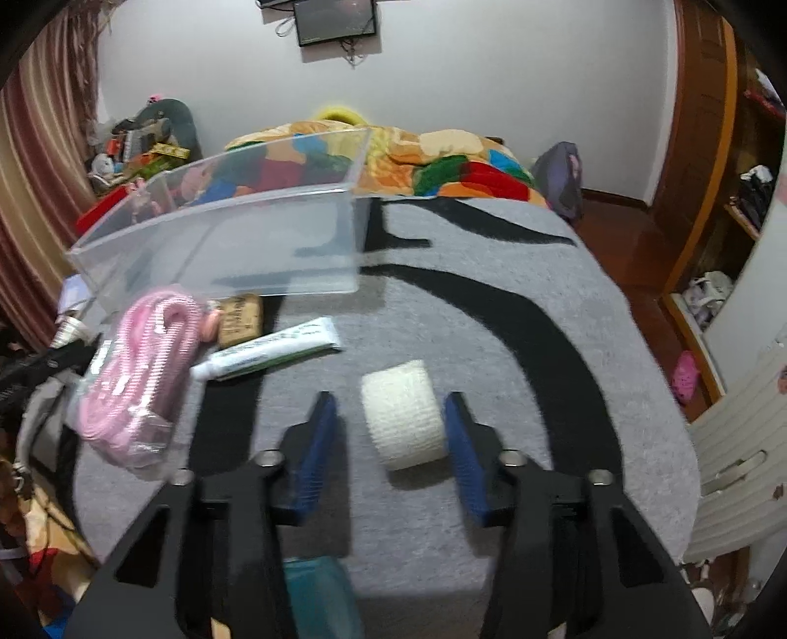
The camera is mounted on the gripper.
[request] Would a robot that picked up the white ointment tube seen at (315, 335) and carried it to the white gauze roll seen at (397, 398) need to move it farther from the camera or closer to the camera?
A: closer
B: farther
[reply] A
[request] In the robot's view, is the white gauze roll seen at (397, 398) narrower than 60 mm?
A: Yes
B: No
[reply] A
